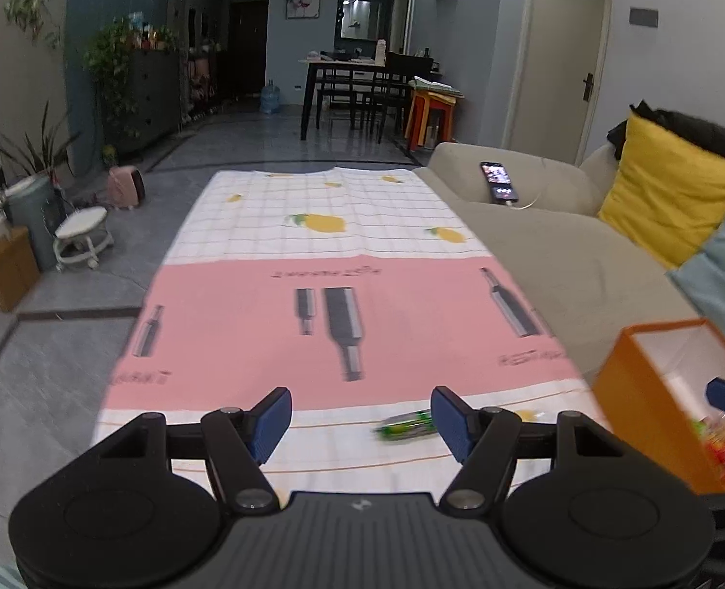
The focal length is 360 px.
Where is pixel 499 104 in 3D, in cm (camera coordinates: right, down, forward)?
(96.0, -135.2, 215.9)

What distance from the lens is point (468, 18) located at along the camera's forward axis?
84.75 inches

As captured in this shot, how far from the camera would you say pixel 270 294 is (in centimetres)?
50.1

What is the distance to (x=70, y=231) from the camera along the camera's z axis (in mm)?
1104

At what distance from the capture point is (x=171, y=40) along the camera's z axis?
2575 millimetres

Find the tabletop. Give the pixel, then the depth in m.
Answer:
[243,333], 0.434 m

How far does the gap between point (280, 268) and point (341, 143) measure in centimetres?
269.9

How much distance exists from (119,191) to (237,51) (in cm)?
424.9

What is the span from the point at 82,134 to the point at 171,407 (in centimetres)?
271.6

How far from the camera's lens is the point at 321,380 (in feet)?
1.276

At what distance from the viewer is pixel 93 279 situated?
1.139 m

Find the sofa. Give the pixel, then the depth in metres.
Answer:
(543, 256), 0.681 metres

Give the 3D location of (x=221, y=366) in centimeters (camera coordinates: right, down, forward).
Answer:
(-16.3, 8.3, 38.8)

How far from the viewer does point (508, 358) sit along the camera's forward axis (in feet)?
1.429

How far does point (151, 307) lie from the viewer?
456 mm

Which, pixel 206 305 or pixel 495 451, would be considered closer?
pixel 495 451

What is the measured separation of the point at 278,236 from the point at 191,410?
38.4cm

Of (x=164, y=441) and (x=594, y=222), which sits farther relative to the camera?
(x=594, y=222)

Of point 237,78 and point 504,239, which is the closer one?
point 504,239
